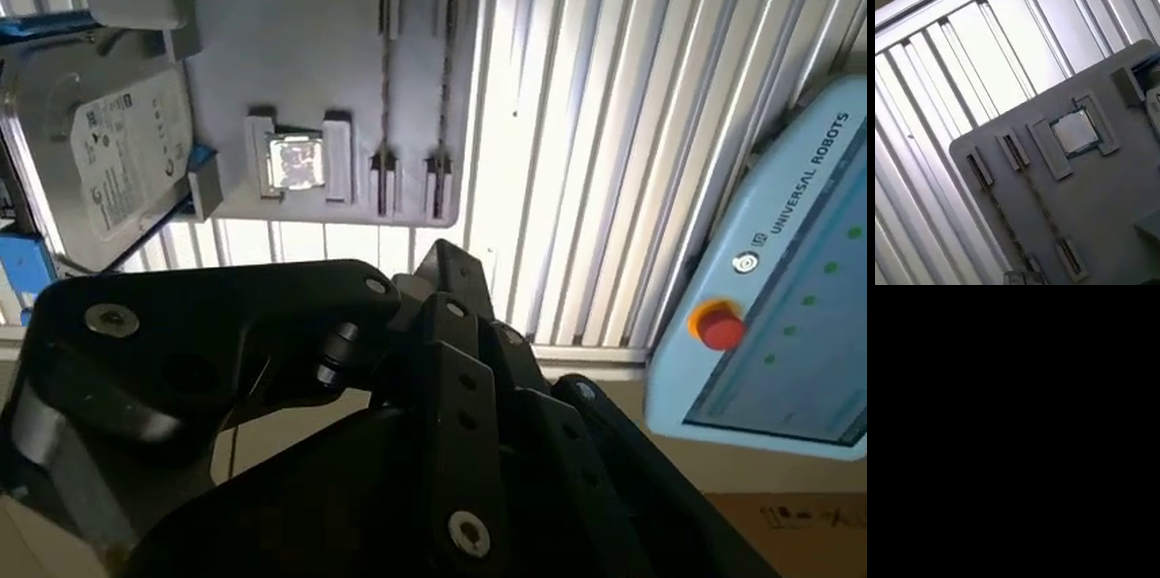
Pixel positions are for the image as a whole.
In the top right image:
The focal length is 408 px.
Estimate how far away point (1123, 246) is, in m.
0.37
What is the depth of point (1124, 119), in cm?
36.2
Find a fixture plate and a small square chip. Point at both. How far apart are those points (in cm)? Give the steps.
Fixture plate: at (1096, 211), depth ≈ 36.7 cm
Small square chip: at (1080, 132), depth ≈ 35.5 cm
Gap in the image plane ≈ 7.2 cm
Depth gap = 36.7 - 35.5 = 1.2 cm
Distance = √(gap in the image plane² + depth gap²) = √(7.2² + 1.2²) = 7.3 cm
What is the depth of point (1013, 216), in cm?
36.9
